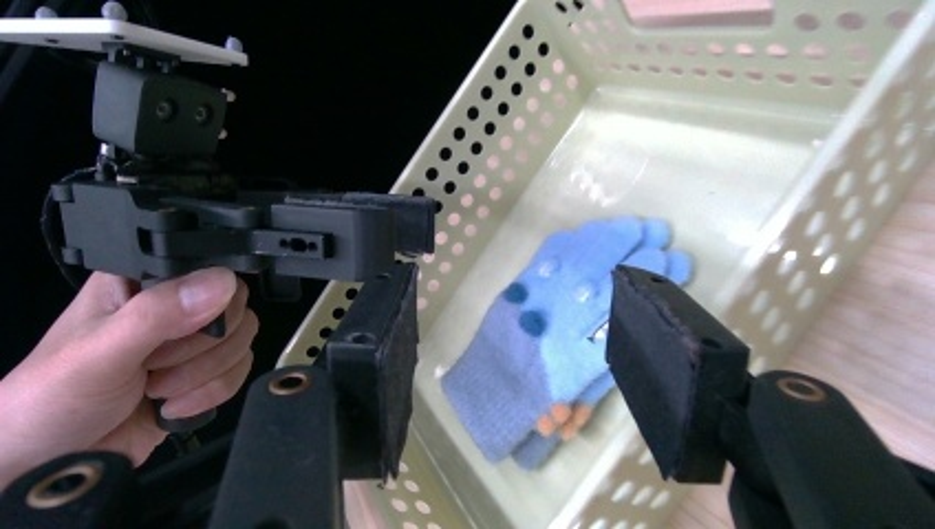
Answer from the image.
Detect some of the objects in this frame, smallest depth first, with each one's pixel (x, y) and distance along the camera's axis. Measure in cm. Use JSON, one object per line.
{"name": "white plastic basket", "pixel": [772, 153], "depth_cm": 22.5}
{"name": "blue knitted glove", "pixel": [536, 353], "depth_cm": 23.4}

